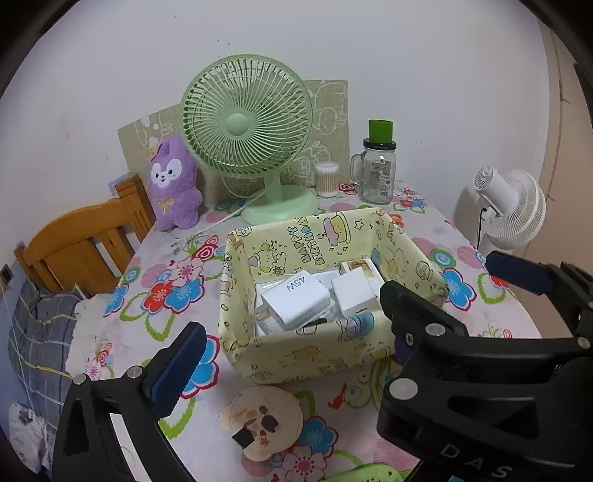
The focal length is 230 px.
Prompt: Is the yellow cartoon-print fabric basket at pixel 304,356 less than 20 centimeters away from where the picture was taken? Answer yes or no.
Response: Yes.

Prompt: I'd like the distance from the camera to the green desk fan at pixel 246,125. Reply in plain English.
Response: Approximately 28.1 centimeters.

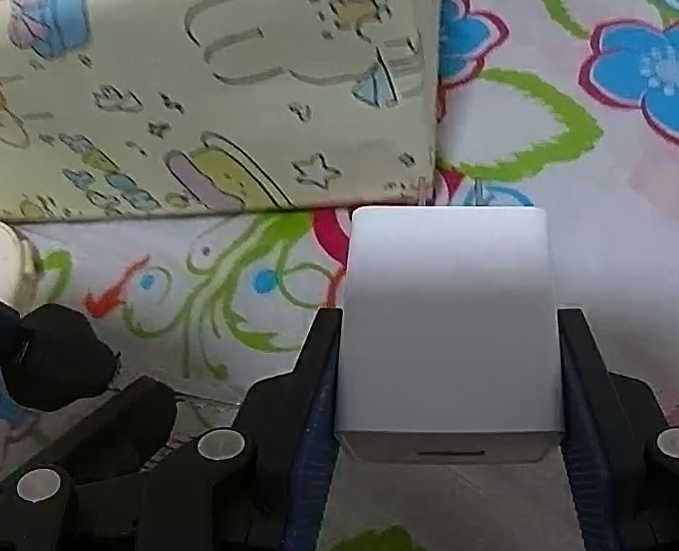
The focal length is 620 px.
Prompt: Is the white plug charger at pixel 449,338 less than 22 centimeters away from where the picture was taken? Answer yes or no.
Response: Yes.

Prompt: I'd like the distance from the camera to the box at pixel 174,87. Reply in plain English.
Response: Approximately 16.0 centimeters.

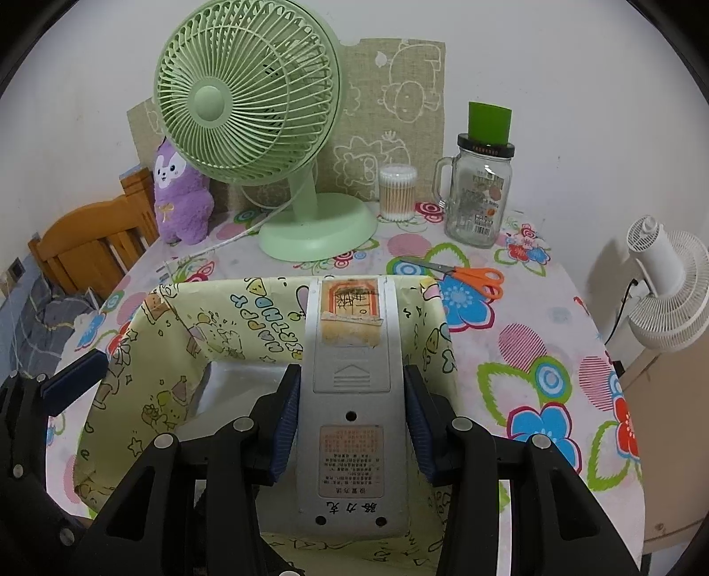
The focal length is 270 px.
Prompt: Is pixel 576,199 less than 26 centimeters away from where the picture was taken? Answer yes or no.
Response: No.

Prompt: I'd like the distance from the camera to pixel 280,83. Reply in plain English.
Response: Approximately 15.5 centimeters.

